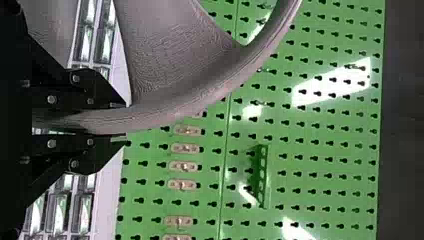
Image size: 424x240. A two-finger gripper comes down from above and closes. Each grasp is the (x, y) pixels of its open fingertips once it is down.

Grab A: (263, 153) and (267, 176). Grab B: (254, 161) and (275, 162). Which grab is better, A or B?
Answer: B

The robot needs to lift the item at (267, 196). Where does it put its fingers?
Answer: [[253, 166], [276, 183]]

